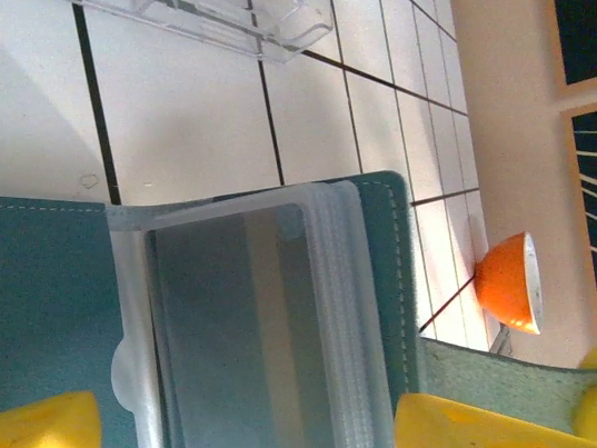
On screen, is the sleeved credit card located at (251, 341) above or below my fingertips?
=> above
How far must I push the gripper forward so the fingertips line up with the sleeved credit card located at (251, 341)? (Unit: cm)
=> approx. 2.4 centimetres
